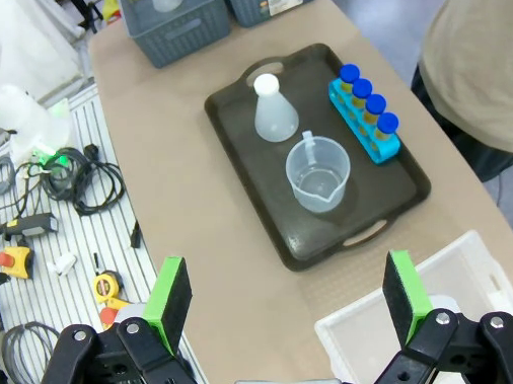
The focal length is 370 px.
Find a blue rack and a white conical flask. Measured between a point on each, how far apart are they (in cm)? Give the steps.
Blue rack: pixel (365, 125), depth: about 62.3 cm
White conical flask: pixel (274, 111), depth: about 62.3 cm
Offset across the image: about 15.8 cm
Depth offset = 62.3 - 62.3 = 0.0 cm
Distance = sqrt(offset across the image^2 + depth offset^2) = sqrt(15.8^2 + 0.0^2) = 15.8 cm
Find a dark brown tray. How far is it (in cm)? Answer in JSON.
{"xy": [250, 146], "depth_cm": 69.8}
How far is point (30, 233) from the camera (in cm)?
79.8
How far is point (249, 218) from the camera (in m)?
0.648
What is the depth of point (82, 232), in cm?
82.1
